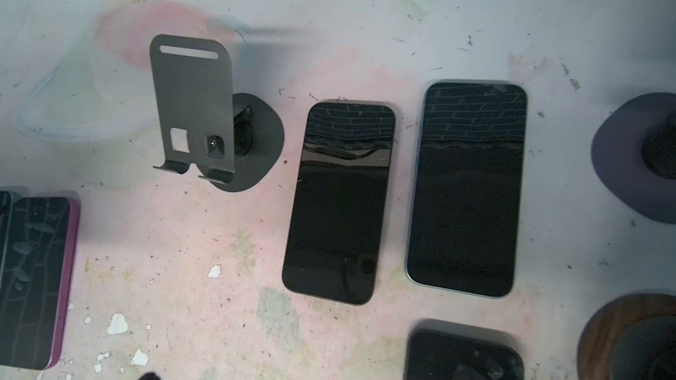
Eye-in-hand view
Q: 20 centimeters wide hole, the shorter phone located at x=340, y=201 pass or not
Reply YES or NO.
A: YES
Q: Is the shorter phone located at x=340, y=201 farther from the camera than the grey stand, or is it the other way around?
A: the shorter phone
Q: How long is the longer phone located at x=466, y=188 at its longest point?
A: 14.7 centimeters
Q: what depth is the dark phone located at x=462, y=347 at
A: 19.9 centimeters
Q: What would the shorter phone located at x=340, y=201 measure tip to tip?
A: 15.1 centimeters
